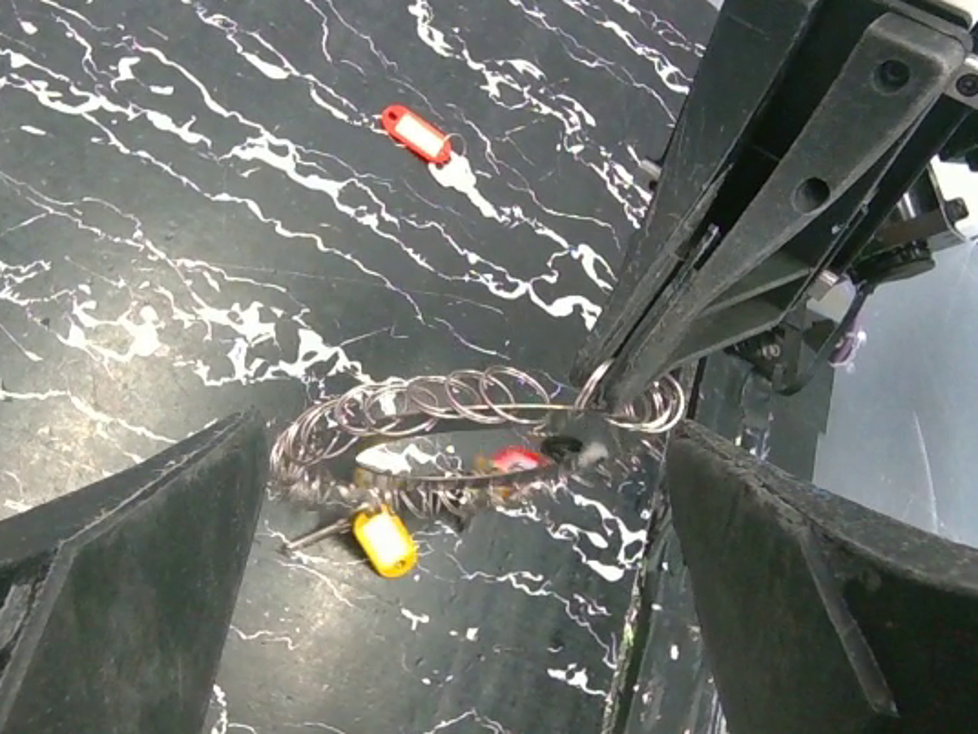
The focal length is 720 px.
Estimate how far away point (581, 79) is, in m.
0.548
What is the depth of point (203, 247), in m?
0.372
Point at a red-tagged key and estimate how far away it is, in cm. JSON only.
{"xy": [409, 130], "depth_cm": 45.1}
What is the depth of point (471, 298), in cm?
44.2
